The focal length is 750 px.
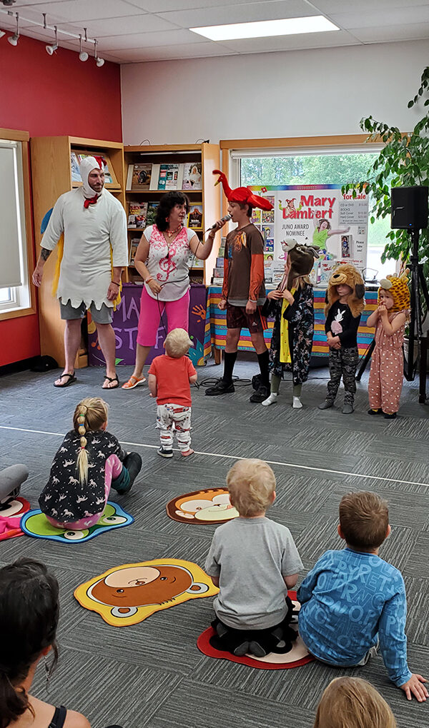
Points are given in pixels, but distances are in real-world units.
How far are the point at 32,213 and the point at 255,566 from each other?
4817 mm

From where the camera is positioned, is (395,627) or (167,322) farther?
(167,322)

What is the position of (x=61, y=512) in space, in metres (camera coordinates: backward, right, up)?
(-3.24, -0.66, -0.64)

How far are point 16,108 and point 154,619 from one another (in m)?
4.81

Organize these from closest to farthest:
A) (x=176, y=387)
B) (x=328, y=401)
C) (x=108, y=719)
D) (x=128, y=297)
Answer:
(x=108, y=719)
(x=176, y=387)
(x=328, y=401)
(x=128, y=297)

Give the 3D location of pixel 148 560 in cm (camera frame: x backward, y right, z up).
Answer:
(-303, -27, -80)

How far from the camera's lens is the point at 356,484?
3.85 meters

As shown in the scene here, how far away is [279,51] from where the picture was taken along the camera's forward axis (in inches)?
262

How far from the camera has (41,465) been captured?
4121mm

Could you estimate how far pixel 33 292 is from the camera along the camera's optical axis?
6.53m

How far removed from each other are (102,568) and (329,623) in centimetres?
106

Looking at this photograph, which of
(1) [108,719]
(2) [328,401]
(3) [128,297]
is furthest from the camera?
(3) [128,297]

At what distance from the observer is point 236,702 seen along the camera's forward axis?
2174 mm

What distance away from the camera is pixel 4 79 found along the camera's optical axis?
593cm

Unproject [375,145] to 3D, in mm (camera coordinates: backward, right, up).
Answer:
(-6621, 1418, 1929)

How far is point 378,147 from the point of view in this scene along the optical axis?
662cm

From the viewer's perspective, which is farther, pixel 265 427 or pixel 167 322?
pixel 167 322

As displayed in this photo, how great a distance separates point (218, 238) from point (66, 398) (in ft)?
8.42

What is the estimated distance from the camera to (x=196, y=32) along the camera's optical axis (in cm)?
594

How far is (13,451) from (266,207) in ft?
8.24

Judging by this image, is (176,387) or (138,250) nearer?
(176,387)

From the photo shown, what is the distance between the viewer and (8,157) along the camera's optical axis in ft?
20.0

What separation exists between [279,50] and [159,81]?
4.10 feet
